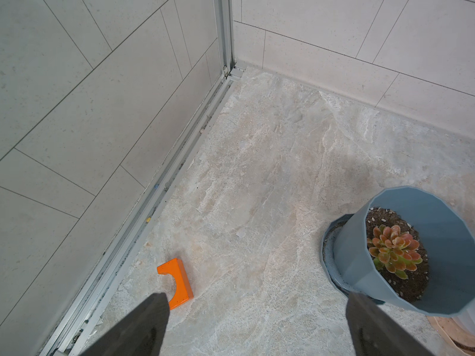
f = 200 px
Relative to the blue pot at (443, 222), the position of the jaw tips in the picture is lower.
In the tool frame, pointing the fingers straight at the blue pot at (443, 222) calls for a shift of 0.246 metres to the right and 0.069 metres down.
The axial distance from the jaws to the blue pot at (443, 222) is 0.152 metres.
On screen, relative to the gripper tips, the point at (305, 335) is lower.
